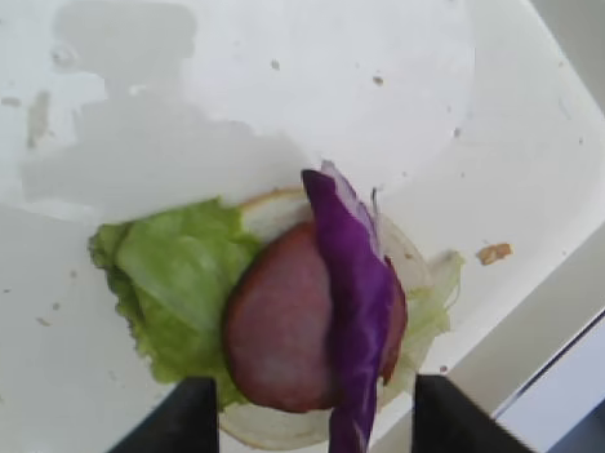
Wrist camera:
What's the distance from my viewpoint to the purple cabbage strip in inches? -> Somewhere near 7.1 in.
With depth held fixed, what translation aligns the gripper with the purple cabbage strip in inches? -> Translate 0.4 in to the right and 0.6 in up.
